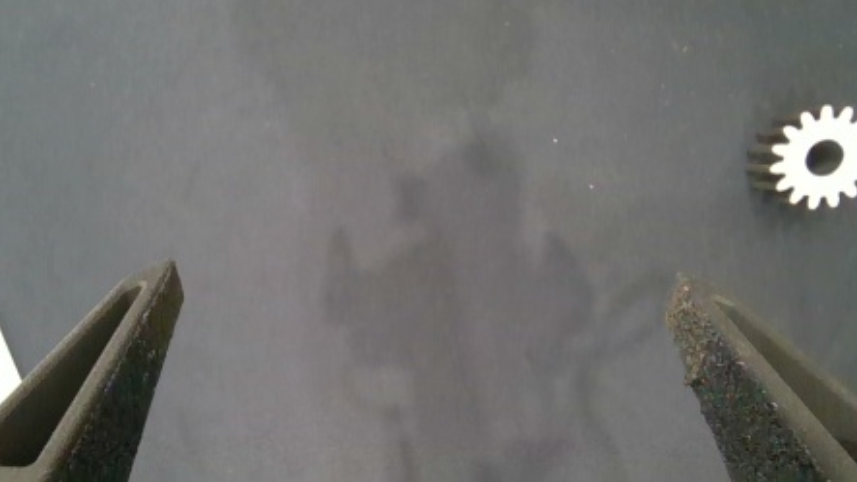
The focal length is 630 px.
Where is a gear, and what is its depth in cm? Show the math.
Location: (811, 159)
Edge pixels: (797, 119), (836, 205)
Size in the image = sqrt((836 - 797)^2 + (205 - 119)^2) = 94 px
Physical size ≈ 4.1 cm
Distance from the camera = focal length * physical size / size in the image = 630 * 4.1 / 94 = 27.5 cm
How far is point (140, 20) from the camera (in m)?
0.312
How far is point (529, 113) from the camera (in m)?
0.300
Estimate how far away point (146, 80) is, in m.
0.319
